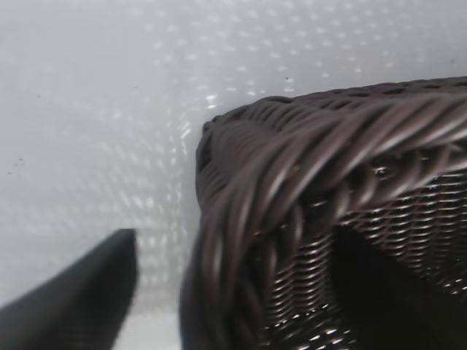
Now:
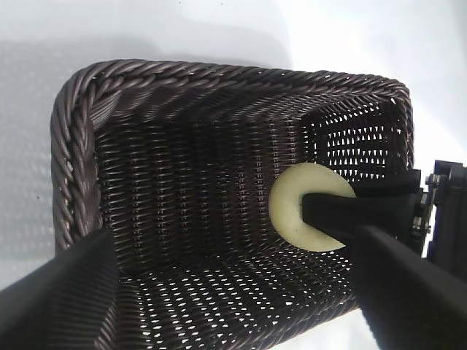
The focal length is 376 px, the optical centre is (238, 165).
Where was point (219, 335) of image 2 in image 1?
out of view
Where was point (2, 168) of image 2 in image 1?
[88, 199]
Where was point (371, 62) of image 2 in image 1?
out of view
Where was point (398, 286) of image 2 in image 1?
on the gripper
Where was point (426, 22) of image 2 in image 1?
out of view
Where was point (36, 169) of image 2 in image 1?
[136, 195]
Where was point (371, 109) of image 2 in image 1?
out of view
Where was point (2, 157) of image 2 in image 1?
[86, 183]
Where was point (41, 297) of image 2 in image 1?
on the gripper
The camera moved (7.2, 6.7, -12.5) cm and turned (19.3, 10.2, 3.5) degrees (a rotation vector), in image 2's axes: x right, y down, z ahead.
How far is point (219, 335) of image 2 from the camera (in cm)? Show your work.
Match in image 1: out of view, so can't triangulate
Depth ≈ 25.2 cm
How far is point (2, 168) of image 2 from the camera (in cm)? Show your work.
Match in image 1: (88, 199)
Lens distortion: small
Without the rotation = (88, 199) rotated by (-19.3, -10.2, -3.5) degrees = (-11, 361)
Disparity in y = 361 − 168 = 193 px
Pixels from centre = 361 − 165 = 196 px
Depth = (focal length × move down − pixels from centre × move ahead) ÷ disparity = (376 × 6.7 − 196 × (-12.5)) ÷ 193 = (2519.2 − (-2450)) ÷ 193 = 4969.2 ÷ 193 = 25.7 cm
